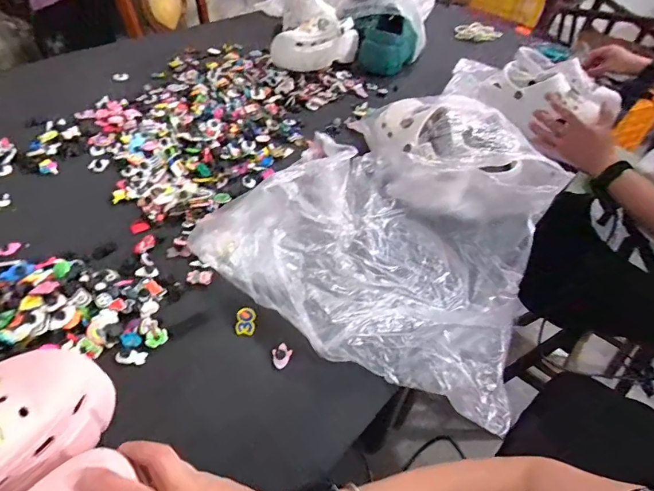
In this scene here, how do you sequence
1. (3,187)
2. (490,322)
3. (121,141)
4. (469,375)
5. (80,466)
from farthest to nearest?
(121,141)
(3,187)
(490,322)
(469,375)
(80,466)

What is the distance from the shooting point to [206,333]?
0.487 meters

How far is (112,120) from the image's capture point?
2.469ft

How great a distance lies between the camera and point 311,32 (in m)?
0.873

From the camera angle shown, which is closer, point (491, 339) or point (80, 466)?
point (80, 466)

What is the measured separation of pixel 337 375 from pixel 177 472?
0.215 meters

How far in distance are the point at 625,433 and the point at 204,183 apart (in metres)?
0.967

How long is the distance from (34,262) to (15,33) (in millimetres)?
1622

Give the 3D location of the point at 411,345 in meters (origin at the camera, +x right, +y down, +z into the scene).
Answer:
(0.092, 0.109, 0.459)

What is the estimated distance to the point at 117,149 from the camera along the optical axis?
0.695 m

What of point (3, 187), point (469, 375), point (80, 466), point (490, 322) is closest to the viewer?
point (80, 466)

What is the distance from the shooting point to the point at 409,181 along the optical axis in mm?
604

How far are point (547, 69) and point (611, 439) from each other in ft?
2.571

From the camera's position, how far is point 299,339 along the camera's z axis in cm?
49.6

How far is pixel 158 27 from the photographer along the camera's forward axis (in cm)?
146.6

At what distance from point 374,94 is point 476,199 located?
46.6 centimetres

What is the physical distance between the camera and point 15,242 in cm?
54.6

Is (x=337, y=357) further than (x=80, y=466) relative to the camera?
Yes

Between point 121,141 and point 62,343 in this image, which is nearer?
point 62,343

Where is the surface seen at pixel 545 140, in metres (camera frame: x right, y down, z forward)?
(0.428, -0.206, 0.822)

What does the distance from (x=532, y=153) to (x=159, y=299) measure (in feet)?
1.739

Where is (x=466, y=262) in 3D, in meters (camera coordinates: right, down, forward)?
(0.194, 0.024, 0.584)

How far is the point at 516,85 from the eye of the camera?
2.705 ft
